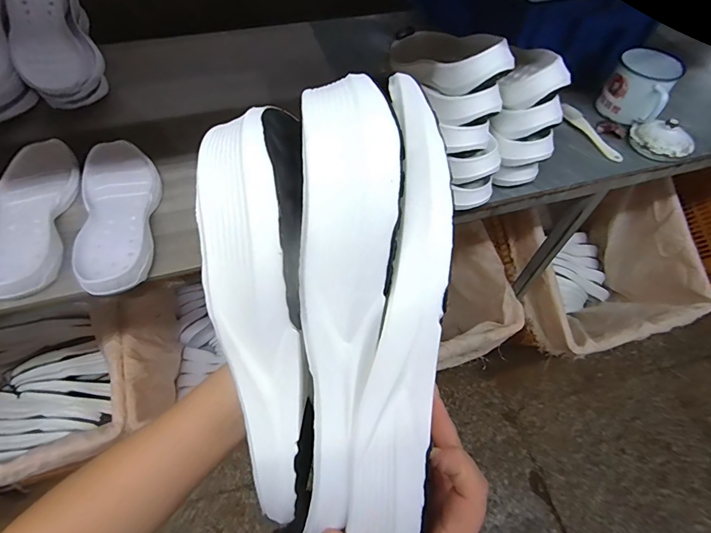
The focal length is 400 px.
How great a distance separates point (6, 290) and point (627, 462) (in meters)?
1.64

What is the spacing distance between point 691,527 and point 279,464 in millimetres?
1575

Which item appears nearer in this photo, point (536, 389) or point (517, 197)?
point (517, 197)

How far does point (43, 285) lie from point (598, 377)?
1.60m

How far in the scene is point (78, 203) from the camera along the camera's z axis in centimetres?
61.0

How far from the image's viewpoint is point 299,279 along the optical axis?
181 mm

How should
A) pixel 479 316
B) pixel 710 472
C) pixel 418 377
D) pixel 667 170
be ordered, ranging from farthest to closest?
pixel 710 472 > pixel 479 316 > pixel 667 170 > pixel 418 377

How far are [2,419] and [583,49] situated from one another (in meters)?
1.55

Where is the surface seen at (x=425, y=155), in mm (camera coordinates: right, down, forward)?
(33, -52, 186)

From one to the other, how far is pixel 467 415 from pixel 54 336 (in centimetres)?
127.7

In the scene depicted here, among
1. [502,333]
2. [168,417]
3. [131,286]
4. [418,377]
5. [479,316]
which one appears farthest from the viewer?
[479,316]

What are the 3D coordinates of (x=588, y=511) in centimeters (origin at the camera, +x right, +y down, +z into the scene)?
(71.2, 75.1, 121.8)

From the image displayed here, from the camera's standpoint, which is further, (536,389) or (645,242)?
(536,389)

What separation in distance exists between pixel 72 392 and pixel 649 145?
1.38 metres

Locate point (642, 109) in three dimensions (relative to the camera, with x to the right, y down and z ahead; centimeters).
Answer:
(50.0, -27.3, 69.2)

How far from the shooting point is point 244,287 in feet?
0.58

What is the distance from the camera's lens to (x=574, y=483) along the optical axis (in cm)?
127.8

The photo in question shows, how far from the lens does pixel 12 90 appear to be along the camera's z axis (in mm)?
684

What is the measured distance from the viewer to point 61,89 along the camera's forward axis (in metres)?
0.68

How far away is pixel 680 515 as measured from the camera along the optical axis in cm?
120.6

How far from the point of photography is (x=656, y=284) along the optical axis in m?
1.18

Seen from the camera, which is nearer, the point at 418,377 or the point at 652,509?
the point at 418,377

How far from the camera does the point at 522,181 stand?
625 millimetres
